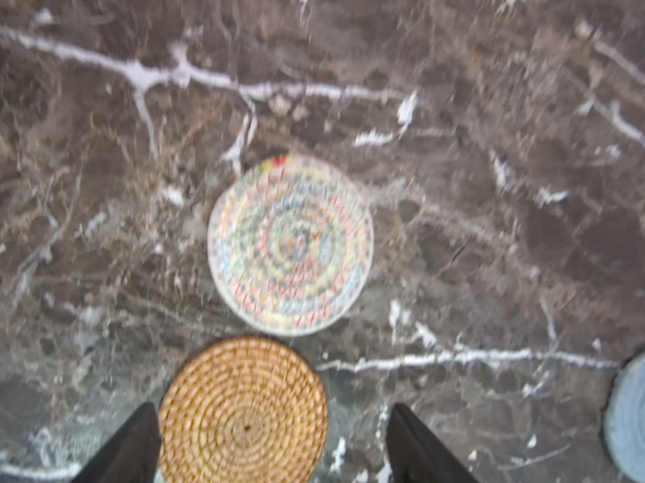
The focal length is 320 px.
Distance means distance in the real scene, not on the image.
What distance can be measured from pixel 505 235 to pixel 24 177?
0.317 metres

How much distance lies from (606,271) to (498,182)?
118mm

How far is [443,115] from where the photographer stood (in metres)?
0.244

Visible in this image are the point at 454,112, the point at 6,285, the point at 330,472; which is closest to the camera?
the point at 6,285

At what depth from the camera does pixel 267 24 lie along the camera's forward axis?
200mm

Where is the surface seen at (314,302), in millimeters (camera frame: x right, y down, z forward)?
(-7, 36, 208)

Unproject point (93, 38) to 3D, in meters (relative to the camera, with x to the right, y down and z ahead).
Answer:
(-0.132, -0.110, 0.165)

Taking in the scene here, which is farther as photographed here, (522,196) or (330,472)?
(522,196)

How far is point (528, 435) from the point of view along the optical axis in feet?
0.902

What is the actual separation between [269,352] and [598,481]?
0.956ft

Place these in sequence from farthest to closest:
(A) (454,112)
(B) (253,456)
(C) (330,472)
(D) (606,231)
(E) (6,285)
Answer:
(D) (606,231) > (A) (454,112) > (C) (330,472) > (B) (253,456) > (E) (6,285)

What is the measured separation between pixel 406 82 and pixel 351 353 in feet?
0.583

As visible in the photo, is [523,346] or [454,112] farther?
[523,346]

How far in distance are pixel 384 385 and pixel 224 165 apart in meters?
0.176

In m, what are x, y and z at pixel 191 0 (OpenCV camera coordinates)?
(-0.080, -0.137, 0.184)

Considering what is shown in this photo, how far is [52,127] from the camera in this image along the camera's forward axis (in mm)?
159

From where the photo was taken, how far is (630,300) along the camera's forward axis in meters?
0.306

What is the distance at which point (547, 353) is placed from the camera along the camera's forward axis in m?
0.279

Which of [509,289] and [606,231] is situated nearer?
[509,289]

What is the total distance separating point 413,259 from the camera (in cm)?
23.8

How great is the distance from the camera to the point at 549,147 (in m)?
0.276

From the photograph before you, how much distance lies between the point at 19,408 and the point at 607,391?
41.8cm

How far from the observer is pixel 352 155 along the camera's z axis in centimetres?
22.1
